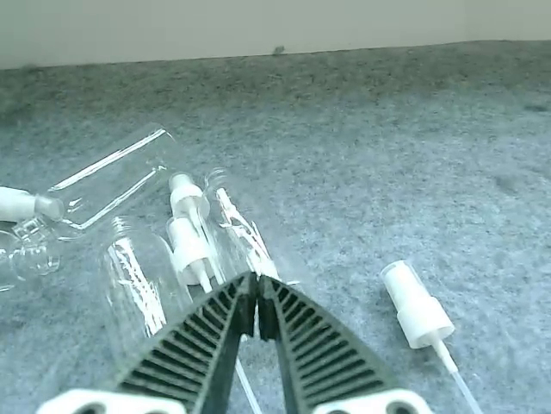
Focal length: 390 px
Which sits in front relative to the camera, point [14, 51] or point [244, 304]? point [244, 304]
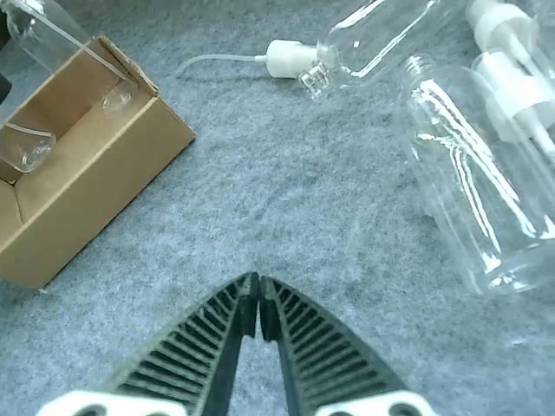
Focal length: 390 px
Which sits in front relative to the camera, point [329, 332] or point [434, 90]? point [329, 332]
